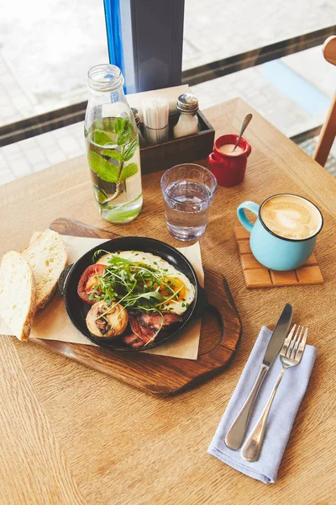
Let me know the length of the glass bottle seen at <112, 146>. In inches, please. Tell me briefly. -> 8.8in end to end.
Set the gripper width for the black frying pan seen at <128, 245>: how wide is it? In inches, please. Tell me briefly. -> The black frying pan seen at <128, 245>: about 7.3in.
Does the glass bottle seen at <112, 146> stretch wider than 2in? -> Yep.
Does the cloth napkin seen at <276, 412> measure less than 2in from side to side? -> Nope.
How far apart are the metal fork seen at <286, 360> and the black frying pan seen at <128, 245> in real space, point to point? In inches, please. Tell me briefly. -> Around 10.9in, point to point.
